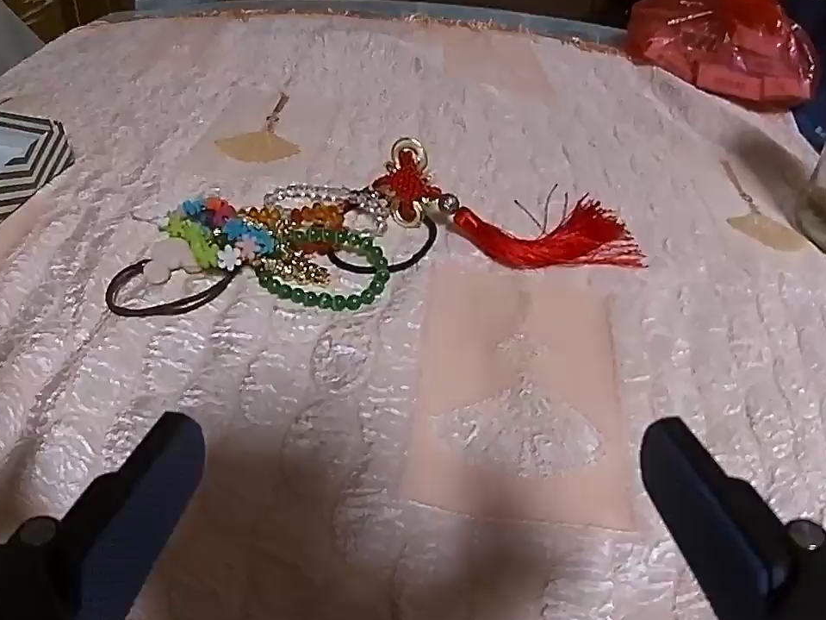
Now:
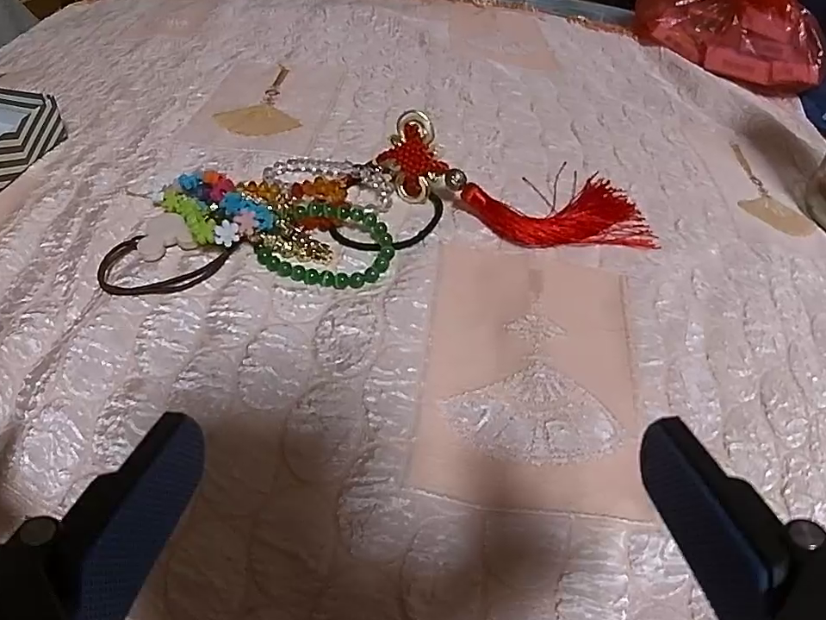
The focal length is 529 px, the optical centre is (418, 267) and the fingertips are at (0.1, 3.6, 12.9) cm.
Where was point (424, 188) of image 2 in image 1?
[419, 212]
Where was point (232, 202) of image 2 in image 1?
[234, 227]
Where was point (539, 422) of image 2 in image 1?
[526, 436]
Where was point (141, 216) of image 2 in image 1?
[147, 241]
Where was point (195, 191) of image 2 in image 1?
[198, 216]
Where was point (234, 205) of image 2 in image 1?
[236, 230]
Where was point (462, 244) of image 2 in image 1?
[454, 267]
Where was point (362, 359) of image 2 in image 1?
[357, 377]
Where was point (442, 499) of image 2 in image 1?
[432, 509]
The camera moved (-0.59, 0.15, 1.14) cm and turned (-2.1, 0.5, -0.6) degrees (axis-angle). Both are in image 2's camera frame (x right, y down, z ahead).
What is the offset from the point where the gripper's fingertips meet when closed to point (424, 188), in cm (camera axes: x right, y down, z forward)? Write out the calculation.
Same point in image 1: (419, 212)
Lens distortion: small
Without the rotation = (419, 212) rotated by (2.1, -0.5, 0.6) degrees = (415, 192)
Disparity in x = 415 − 424 = -9 px, too small to triangulate
Depth by eye ≈ 29.4 cm
Right of the camera = (x − centre x) × depth / focal length = (424 − 418) × 29.4 / 529 = 0.3 cm
Down from the camera = (y − centre y) × depth / focal length = (188 − 267) × 29.4 / 529 = -4.4 cm
From the fingertips = (right, down, depth) − fingertips = (0.3, -4.4, 29.4) − (0.1, 3.6, 12.9) = (0.2, -8.0, 16.5) cm
Would closing now pinch that exact spot? no
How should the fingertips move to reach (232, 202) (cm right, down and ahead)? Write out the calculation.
Same point in image 1: (234, 227)
Lens distortion: small
Without the rotation = (234, 227) rotated by (2.1, -0.5, 0.6) degrees = (229, 205)
Disparity in x = 229 − 232 = -3 px, too small to triangulate
Depth by eye ≈ 26.2 cm
Right of the camera ≈ -9.7 cm
Down from the camera ≈ -3.4 cm
From the fingertips = (right, down, depth) − fingertips = (-9.7, -3.4, 26.2) − (0.1, 3.6, 12.9) = (-9.8, -7.0, 13.3) cm
Would closing now pinch that exact spot? no
